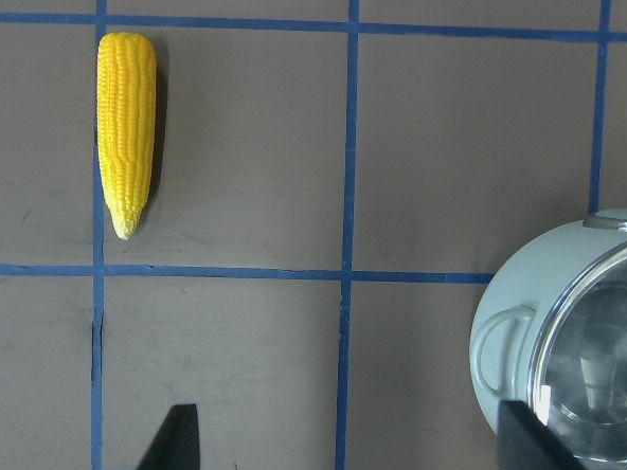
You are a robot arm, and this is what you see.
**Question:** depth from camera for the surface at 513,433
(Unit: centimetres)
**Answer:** The surface at 513,433 sits about 13.5 centimetres away.

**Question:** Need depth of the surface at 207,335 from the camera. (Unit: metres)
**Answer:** Around 0.476 metres.

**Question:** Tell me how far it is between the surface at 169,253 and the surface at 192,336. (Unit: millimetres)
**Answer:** About 83 millimetres.

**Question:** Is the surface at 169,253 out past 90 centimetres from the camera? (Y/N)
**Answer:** N

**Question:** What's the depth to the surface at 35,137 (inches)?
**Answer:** The depth is 18.4 inches.

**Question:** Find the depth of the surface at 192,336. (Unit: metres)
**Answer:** It's about 0.475 metres away.

